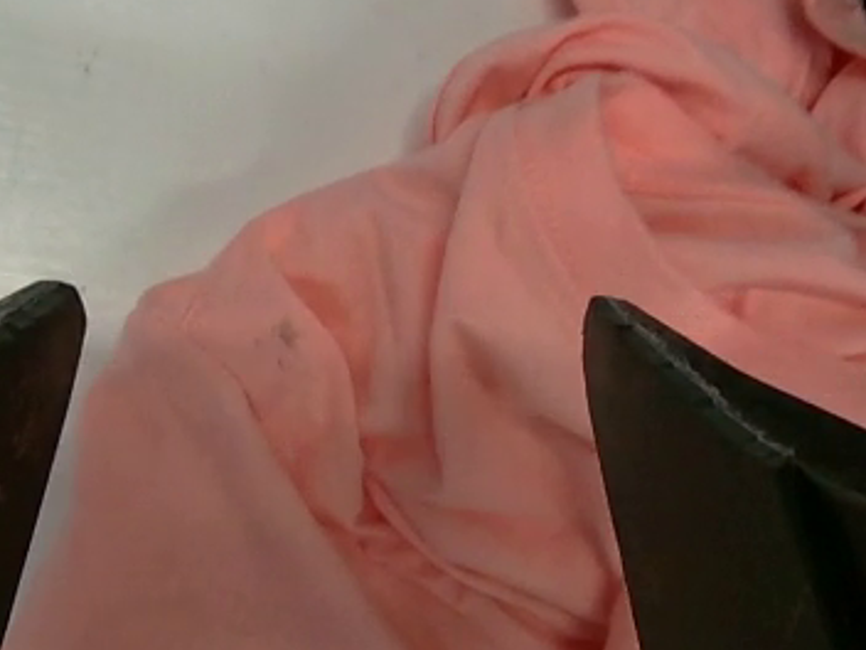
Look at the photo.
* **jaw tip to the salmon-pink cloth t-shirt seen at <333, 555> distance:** 9 centimetres
